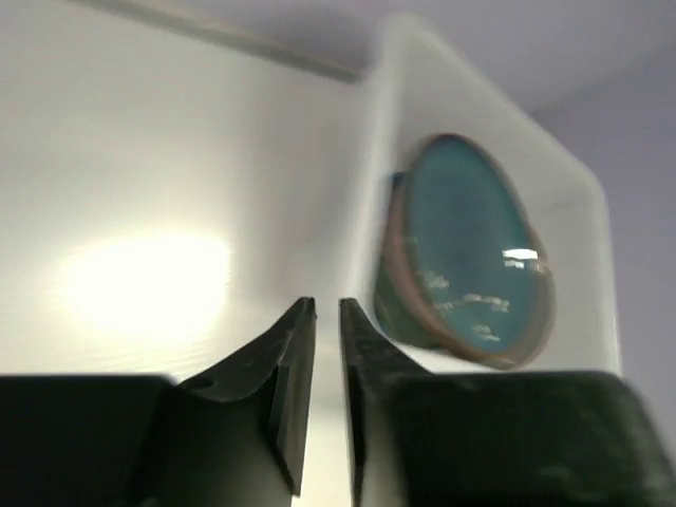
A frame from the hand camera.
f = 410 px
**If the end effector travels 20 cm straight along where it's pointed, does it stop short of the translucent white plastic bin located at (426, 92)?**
yep

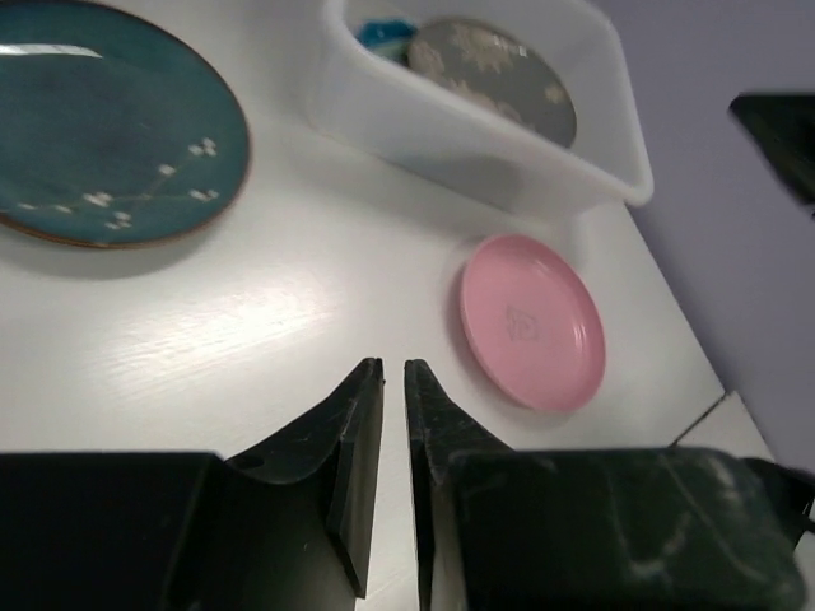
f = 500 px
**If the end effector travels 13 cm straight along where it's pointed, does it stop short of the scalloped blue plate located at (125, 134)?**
yep

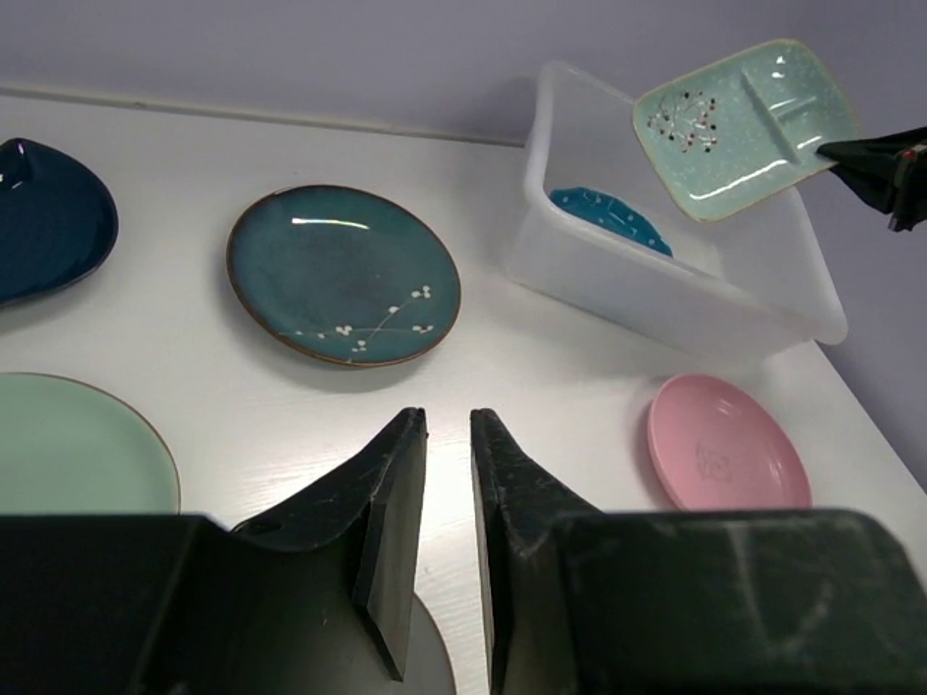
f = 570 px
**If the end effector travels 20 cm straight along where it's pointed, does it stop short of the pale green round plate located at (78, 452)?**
nope

